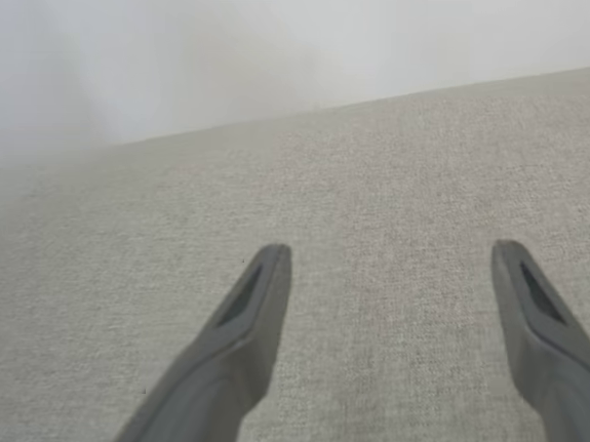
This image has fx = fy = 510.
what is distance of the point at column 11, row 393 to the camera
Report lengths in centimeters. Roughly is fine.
22 centimeters
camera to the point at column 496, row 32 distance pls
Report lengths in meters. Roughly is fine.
0.50 meters
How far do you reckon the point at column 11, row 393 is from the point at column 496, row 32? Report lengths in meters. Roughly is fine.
0.50 meters
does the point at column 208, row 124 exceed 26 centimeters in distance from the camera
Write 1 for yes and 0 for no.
1
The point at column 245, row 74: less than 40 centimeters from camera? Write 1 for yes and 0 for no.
0
